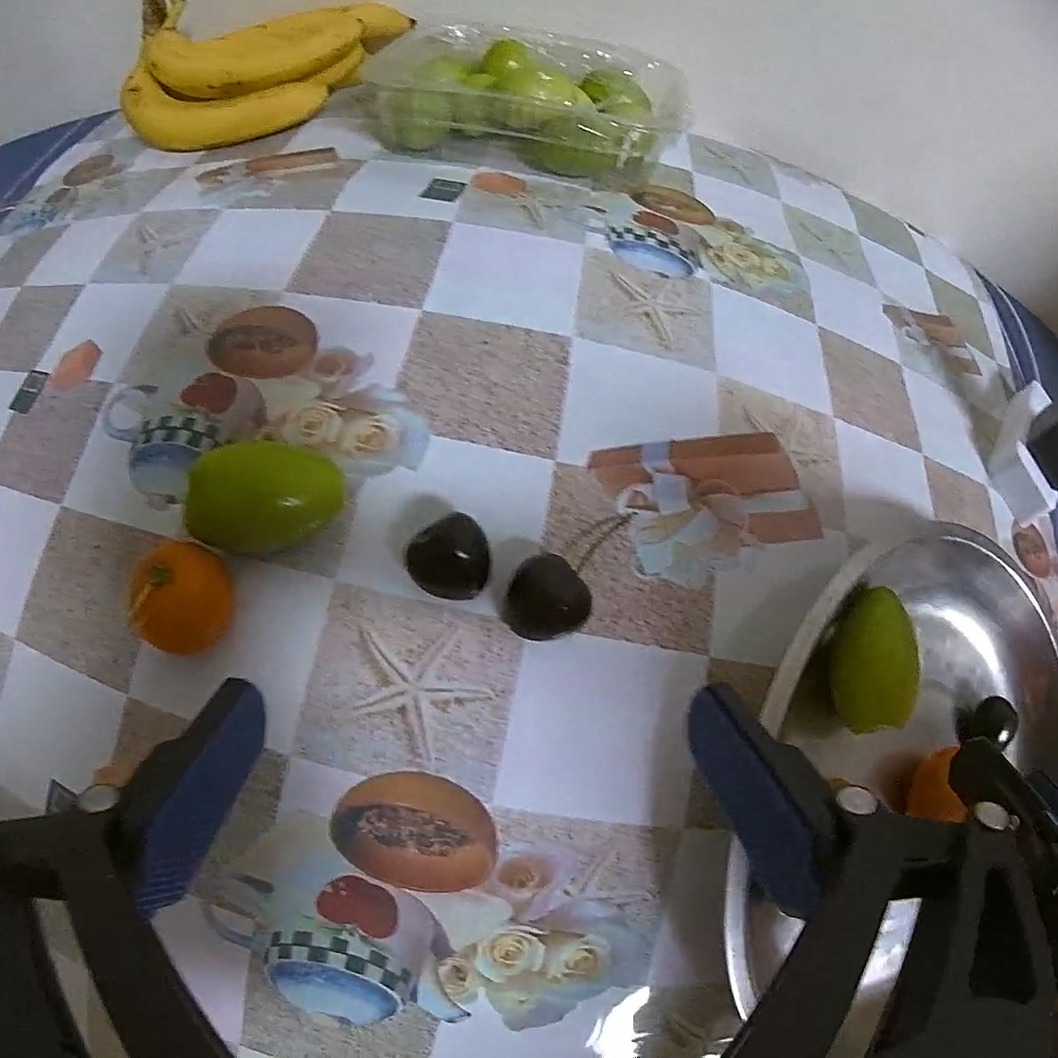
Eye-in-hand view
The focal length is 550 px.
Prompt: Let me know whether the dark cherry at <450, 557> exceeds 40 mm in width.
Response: No

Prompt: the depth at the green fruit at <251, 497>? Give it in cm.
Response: 15.8 cm

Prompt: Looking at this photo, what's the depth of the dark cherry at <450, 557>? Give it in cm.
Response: 16.5 cm

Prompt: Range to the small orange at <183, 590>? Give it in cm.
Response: 14.7 cm

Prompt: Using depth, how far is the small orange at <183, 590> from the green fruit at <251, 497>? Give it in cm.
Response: 3.6 cm

